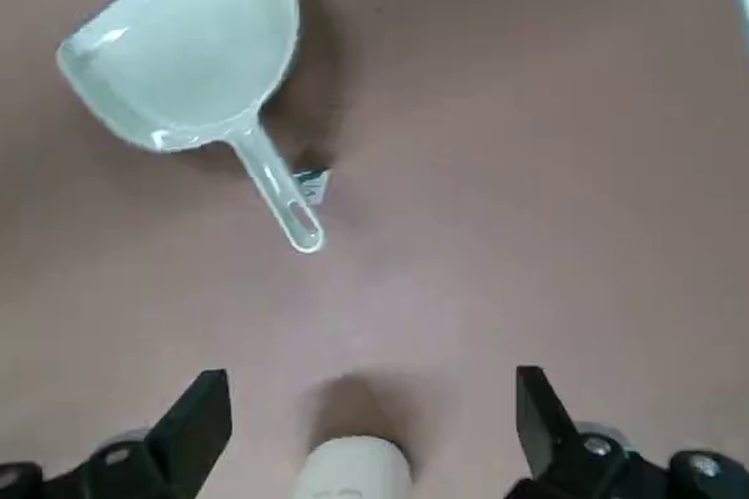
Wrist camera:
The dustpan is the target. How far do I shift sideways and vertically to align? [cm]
left by 21.1; up by 14.8
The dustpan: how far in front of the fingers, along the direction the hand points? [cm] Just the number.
33.0
